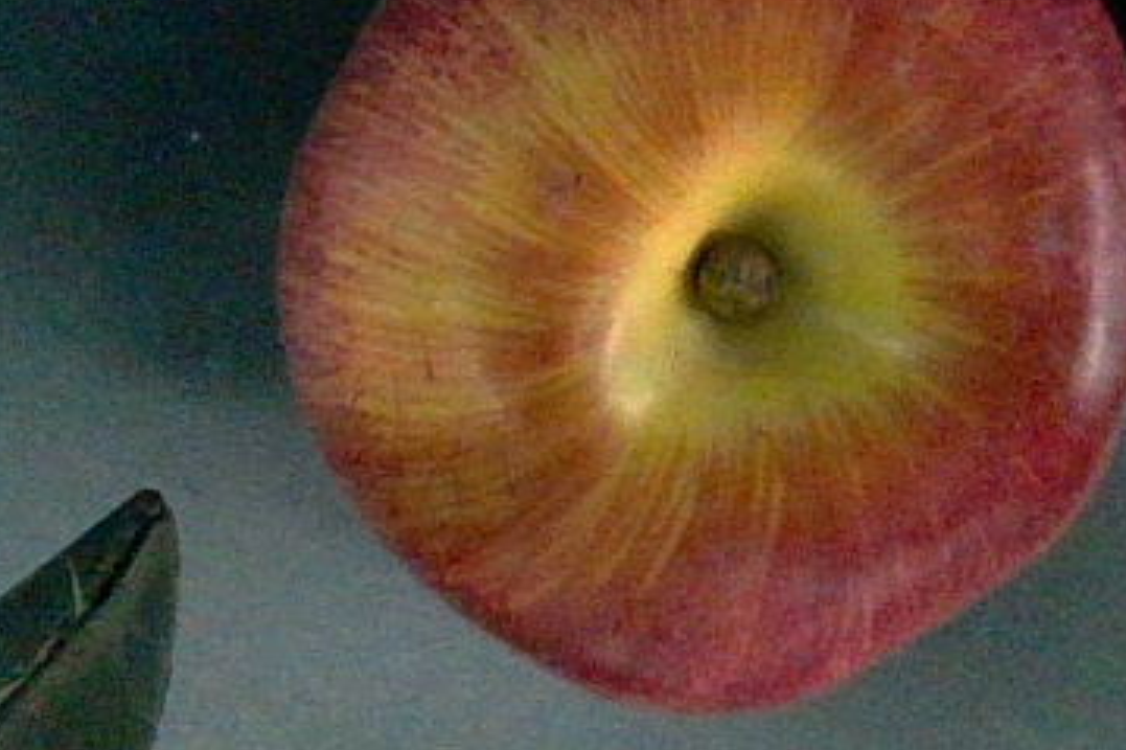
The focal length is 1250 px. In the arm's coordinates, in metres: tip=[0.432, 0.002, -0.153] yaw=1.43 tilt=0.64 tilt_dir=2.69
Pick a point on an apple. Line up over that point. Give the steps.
Apple: pixel (726, 268)
Going straight down, the gripper lands at: (684, 546)
Gap right in the image ≈ 0.001 m
Gap up in the image ≈ 0.021 m
Image right, in the arm's axes = (cos(yaw), sin(yaw)) = (cos(1.43), sin(1.43)) = (0.140, 0.990)
Image up, in the arm's axes = (-sin(yaw), cos(yaw)) = (-0.990, 0.140)
Move = gap right * image right + gap up * image up = 0.001 * (0.140, 0.990) + 0.021 * (-0.990, 0.140) = (-0.021, 0.004) m
Target = tip + move = (0.432, 0.002) + (-0.021, 0.004) = (0.411, 0.006) m
Length of the move = sqrt((-0.021)^2 + 0.004^2) = 0.021 m
Lined up before the move (within 0.02 m)? 0.021 >= 0.02, so no
